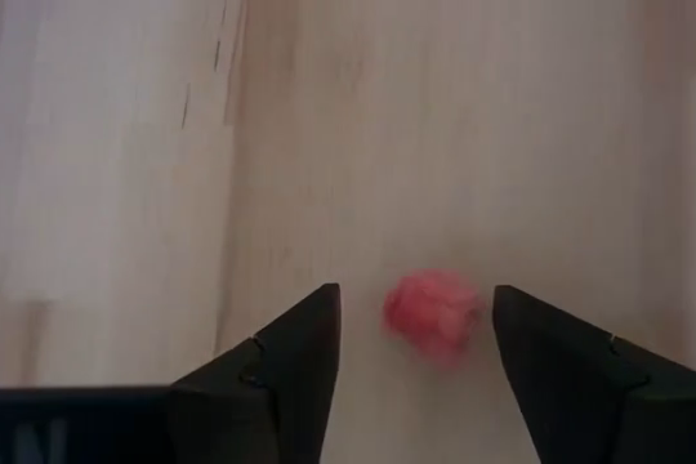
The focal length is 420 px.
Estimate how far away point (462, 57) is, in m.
0.134
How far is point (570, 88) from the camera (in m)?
0.126
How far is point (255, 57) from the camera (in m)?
0.149
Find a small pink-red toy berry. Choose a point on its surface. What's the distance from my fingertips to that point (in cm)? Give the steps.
Where the fingertips would meet: pixel (418, 309), depth ≈ 11.0 cm
Small pink-red toy berry: pixel (431, 316), depth ≈ 12.2 cm
Ahead = object depth - fingertip depth = 12.2 - 11.0 = 1.2 cm
Right of the fingertips ≈ 0.5 cm
Down from the fingertips ≈ 0.4 cm
Distance = sqrt(ahead^2 + right^2 + down^2) = sqrt(1.2^2 + 0.5^2 + 0.4^2) = 1.4 cm
